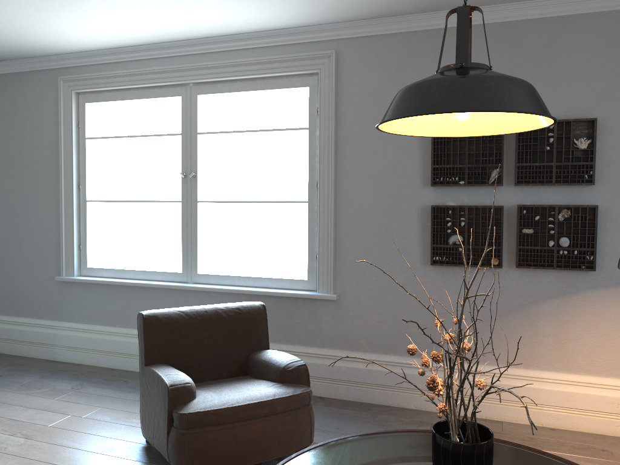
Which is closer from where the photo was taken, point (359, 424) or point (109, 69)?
point (359, 424)

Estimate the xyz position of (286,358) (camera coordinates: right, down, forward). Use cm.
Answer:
(-14, 75, 309)

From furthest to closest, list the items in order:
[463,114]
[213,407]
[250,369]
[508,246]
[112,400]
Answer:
[112,400], [508,246], [250,369], [213,407], [463,114]

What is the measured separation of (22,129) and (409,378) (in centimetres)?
409

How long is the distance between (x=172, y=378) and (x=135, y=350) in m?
2.05

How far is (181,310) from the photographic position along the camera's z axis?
3.26 metres

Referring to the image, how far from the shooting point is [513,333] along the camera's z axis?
11.8ft

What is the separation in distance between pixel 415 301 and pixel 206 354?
1.50m

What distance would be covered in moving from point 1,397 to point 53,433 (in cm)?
92

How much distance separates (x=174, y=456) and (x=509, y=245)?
242 centimetres

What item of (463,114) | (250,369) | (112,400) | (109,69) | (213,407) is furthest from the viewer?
(109,69)

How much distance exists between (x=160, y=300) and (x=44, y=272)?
128 cm

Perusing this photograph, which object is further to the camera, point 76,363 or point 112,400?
point 76,363

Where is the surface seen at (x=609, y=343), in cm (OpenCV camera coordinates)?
(189, 72, 339)

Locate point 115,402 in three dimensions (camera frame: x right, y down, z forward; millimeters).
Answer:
(-1398, 1253, 3869)

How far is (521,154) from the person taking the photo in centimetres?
351

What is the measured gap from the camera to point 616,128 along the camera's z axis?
10.9 ft

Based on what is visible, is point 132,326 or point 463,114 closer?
point 463,114

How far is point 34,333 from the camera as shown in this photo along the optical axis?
4.98m

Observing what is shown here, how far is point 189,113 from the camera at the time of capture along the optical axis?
441cm

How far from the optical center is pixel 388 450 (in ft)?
6.82

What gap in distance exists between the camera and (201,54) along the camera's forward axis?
4.32 metres

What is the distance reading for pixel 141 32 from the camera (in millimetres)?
4098
